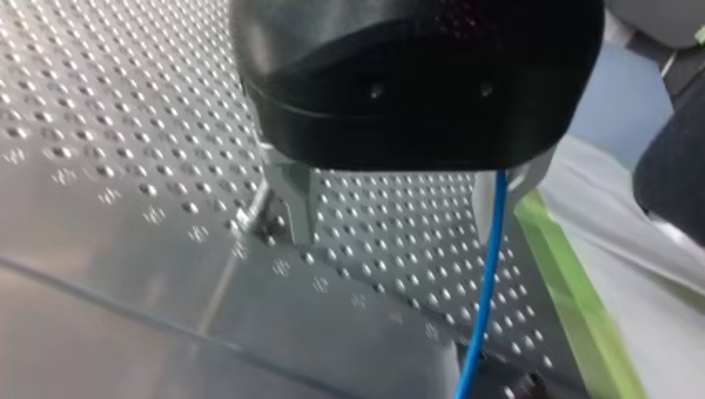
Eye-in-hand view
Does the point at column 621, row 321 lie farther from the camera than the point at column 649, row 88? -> No
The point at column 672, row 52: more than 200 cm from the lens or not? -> No
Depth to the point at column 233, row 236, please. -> 23.6 cm
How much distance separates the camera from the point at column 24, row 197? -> 19.8 cm
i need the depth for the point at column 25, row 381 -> 14.5 cm
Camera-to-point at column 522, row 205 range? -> 44.7 cm
